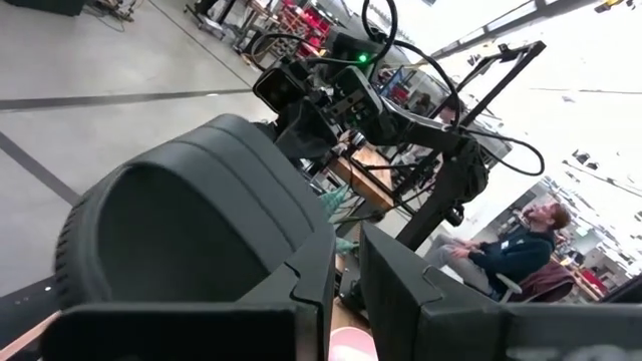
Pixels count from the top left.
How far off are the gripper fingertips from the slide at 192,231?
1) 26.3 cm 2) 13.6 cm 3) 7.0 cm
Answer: 3
